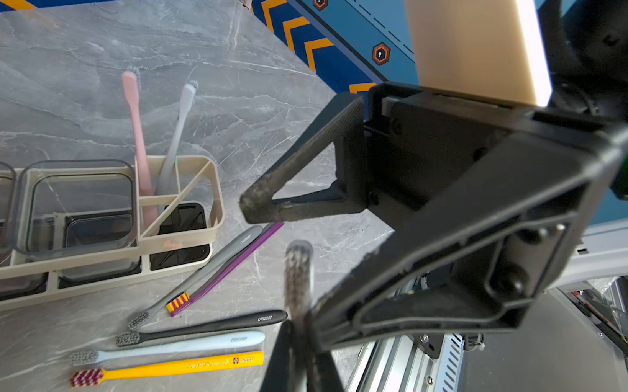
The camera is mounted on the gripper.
camera-to-black brush located at column 205, row 326 distance (centimetres) = 29
depth to the pale blue brush located at column 181, row 345 (centimetres) = 27
the spot at pixel column 13, row 302 depth (from camera) (centimetres) = 22
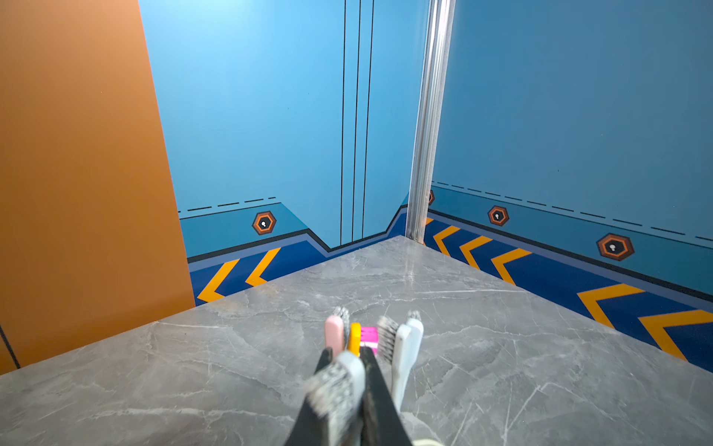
camera-to-spot at pixel column 143, row 417 distance (centimetres) = 26
depth to the white toothbrush located at column 344, row 383 (centimetres) = 7
the spot at pixel column 592, row 380 depth (from camera) (centimetres) = 33
